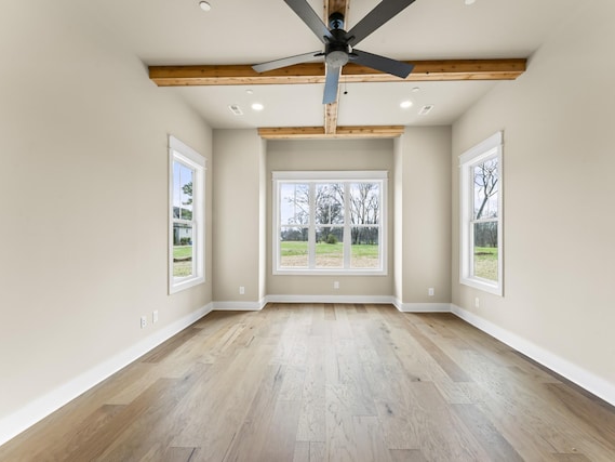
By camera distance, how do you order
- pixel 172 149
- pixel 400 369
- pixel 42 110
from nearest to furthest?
pixel 42 110 < pixel 400 369 < pixel 172 149

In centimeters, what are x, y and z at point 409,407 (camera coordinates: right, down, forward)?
(70, 120, 201)

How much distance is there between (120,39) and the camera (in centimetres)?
274

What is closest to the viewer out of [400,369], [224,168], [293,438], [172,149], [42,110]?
[293,438]

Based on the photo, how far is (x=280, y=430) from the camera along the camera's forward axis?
1.82 metres

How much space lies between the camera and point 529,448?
62.8 inches

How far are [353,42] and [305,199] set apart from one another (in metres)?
3.38

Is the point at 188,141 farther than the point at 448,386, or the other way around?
the point at 188,141

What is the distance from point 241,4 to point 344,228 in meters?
3.73

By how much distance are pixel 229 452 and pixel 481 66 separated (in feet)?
12.4

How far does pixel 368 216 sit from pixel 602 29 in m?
3.70

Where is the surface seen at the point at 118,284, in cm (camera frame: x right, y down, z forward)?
(-167, 47, 275)

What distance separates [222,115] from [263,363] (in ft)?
11.0

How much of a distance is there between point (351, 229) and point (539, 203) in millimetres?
3038

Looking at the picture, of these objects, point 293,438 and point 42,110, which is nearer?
point 293,438

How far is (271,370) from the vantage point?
2640 mm

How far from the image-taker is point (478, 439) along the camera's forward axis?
1.68 m

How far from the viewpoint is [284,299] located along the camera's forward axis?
17.4ft

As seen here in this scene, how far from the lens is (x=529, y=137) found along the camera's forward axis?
2.86 m

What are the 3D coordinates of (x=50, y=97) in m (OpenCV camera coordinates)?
(-1.75, -0.91, 2.14)

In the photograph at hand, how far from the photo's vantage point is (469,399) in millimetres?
2091

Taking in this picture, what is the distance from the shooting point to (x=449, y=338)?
134 inches

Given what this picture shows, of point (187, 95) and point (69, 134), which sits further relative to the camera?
point (187, 95)
